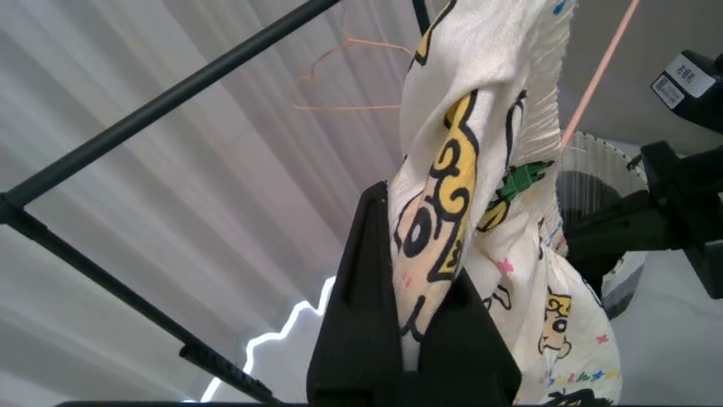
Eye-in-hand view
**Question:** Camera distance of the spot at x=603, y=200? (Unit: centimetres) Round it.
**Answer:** 111 cm

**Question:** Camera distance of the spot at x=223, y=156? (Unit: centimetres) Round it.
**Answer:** 117 cm

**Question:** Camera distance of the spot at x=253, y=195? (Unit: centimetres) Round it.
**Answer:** 129 cm

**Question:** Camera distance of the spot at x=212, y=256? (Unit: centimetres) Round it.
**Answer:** 129 cm

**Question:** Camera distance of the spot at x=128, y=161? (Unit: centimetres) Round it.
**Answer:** 102 cm

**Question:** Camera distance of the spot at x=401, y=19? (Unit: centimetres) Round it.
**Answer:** 136 cm

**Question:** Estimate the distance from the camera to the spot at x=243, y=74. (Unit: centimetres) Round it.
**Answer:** 110 cm

